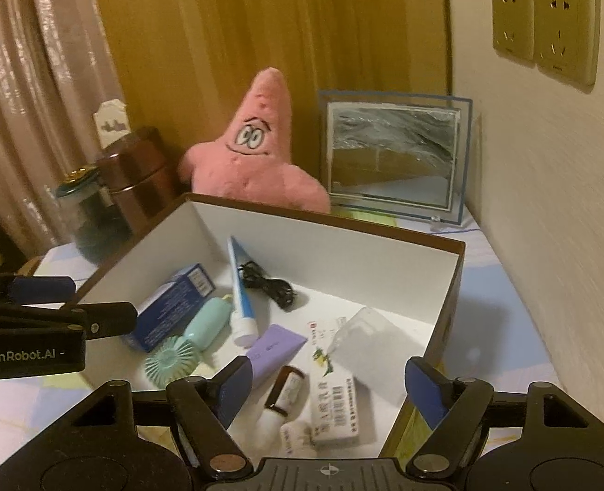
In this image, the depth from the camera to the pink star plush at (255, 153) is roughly 45 cm.
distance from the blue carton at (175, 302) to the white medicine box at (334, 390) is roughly 20 cm
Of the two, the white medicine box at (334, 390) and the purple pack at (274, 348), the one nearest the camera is the white medicine box.
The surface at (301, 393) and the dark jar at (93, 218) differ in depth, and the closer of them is the surface at (301, 393).
